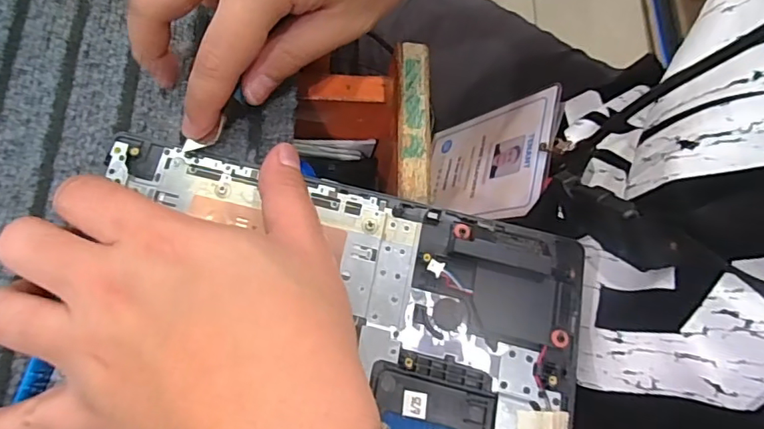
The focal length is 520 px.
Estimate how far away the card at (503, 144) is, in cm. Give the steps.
Opposite edges: (430, 202), (560, 88)
Physical size ≈ 12.7 cm
Size in pixels = sqrt((560 - 430)^2 + (202 - 88)^2) = 173 px
Depth = focal length * physical size / size in pixels = 520 * 12.7 / 173 = 38.2 cm
